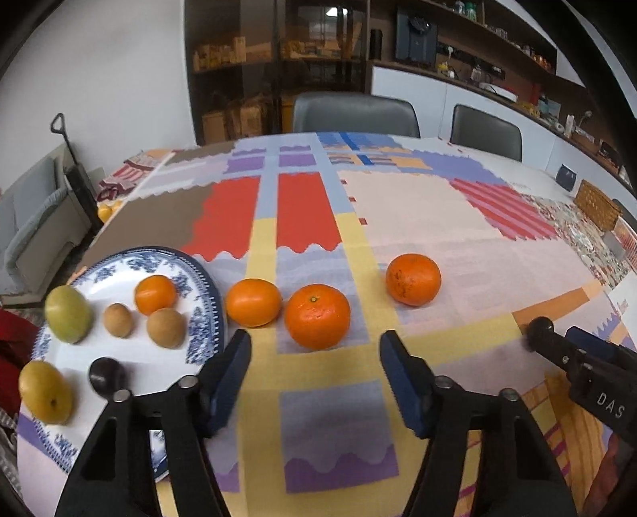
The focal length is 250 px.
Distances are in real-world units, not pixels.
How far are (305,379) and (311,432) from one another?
0.107 ft

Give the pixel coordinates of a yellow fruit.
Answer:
[45,391]

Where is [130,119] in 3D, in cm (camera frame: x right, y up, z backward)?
(-117.0, 90.4, -102.3)

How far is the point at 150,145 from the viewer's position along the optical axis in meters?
1.191

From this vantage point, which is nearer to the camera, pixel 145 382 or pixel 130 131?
pixel 145 382

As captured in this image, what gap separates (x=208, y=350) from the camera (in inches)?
5.11

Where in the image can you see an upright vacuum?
[75, 174]

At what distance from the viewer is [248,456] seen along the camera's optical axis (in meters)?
0.095

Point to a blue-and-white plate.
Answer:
[206, 279]

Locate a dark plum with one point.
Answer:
[105, 375]

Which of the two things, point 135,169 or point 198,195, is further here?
point 135,169

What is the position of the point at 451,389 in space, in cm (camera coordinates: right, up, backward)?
(4.5, -4.3, -6.5)

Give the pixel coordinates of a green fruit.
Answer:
(68, 313)

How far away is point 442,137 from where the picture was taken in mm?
1051

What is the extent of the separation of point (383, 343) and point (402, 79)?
1179mm

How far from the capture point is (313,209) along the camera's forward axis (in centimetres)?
27.0

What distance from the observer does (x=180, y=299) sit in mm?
162

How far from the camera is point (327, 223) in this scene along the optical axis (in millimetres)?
250

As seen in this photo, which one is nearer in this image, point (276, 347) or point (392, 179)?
point (276, 347)

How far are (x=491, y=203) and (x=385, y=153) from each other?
222 millimetres

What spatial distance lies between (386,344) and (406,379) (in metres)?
0.025

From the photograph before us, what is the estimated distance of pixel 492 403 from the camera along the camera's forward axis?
58 millimetres
